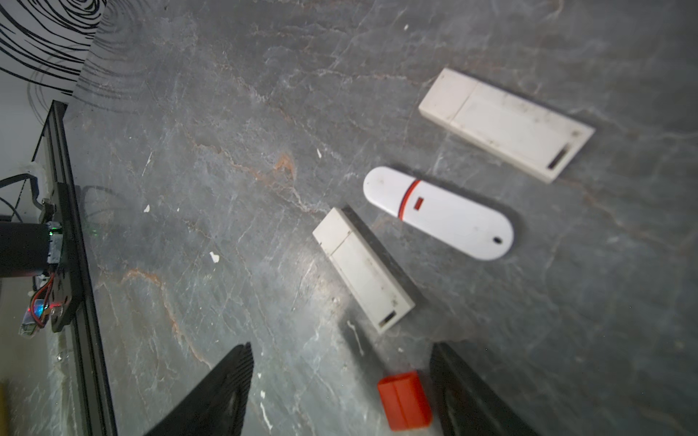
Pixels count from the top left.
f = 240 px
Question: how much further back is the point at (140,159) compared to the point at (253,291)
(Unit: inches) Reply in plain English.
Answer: The depth gap between the point at (253,291) and the farther point at (140,159) is 4.0 inches.

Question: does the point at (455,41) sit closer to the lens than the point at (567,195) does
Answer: No

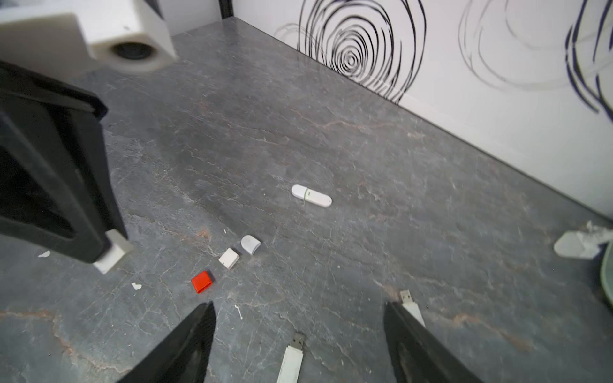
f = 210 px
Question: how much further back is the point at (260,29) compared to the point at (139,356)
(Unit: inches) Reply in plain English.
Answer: The depth gap between the point at (139,356) and the farther point at (260,29) is 17.0 inches.

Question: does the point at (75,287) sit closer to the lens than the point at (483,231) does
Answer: Yes

